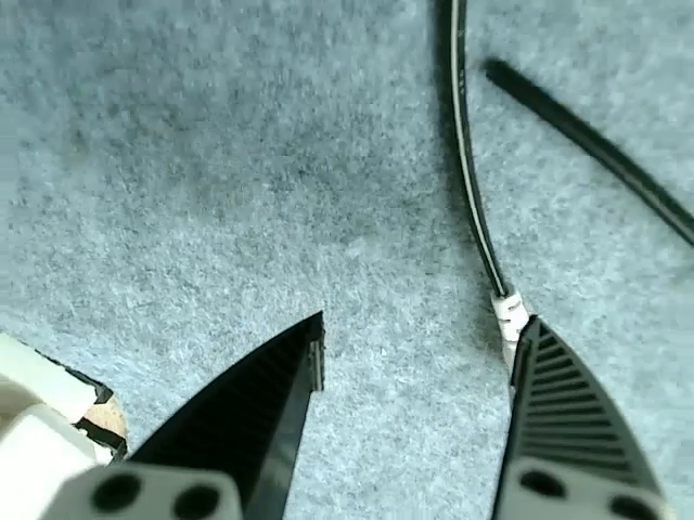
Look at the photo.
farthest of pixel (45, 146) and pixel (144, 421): Pixel (144, 421)
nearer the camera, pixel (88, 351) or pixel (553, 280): Pixel (553, 280)
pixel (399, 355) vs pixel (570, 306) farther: Pixel (399, 355)
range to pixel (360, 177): 0.133 meters
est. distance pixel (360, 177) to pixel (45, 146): 0.101 meters
